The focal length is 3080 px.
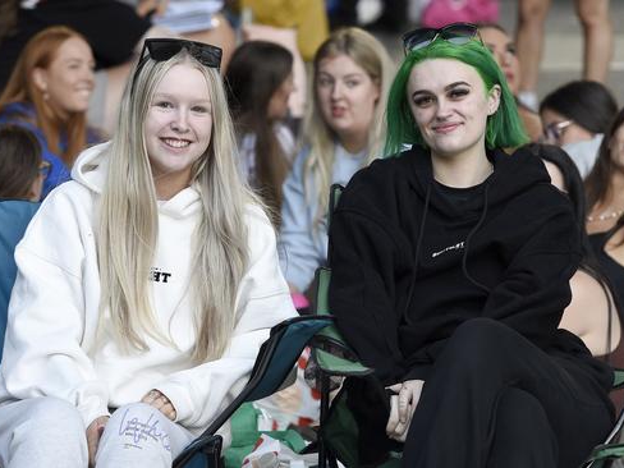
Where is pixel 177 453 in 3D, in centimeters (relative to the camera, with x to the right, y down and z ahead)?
(-34, 55, 780)

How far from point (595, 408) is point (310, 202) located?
4.29 metres

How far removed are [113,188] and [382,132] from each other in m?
3.62

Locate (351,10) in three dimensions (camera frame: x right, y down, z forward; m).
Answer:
(0.30, -1.70, 23.45)

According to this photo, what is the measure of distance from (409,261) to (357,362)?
0.52m

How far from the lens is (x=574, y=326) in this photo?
30.7ft

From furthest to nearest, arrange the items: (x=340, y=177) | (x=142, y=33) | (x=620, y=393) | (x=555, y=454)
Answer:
(x=142, y=33) → (x=340, y=177) → (x=620, y=393) → (x=555, y=454)

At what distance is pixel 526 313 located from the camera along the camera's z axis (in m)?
8.27

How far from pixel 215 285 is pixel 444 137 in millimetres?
811

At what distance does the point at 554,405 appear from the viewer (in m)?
7.88

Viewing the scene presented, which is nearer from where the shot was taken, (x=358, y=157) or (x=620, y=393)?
(x=620, y=393)

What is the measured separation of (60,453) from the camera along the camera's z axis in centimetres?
739

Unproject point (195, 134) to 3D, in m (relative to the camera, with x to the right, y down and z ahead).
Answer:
(-0.32, -0.28, 8.56)

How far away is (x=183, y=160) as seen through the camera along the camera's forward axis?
337 inches

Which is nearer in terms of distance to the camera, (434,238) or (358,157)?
(434,238)

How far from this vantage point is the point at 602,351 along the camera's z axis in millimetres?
9399

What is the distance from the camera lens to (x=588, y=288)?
9.38 m

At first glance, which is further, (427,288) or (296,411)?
(296,411)

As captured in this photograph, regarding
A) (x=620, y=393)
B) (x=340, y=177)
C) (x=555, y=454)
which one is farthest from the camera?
(x=340, y=177)

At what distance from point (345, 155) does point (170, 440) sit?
191 inches

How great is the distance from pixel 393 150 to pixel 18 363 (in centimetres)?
160

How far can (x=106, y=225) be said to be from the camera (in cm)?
840

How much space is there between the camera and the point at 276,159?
13.3m
